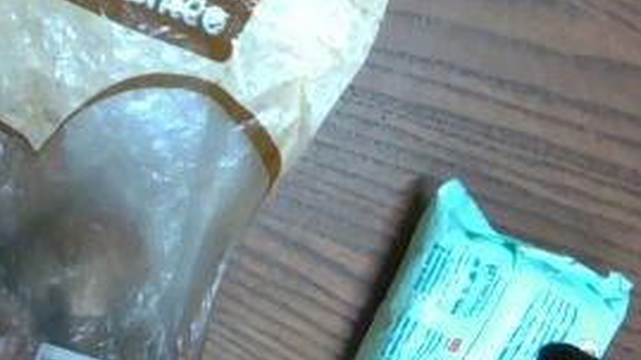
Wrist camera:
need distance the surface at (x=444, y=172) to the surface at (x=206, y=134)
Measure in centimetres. 9 centimetres
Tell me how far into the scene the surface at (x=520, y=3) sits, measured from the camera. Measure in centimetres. 30 centimetres
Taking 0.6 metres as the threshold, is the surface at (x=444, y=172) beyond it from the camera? no
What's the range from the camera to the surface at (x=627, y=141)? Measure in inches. 13 inches
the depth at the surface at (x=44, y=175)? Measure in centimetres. 23 centimetres
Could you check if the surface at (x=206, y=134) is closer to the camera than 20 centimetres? no
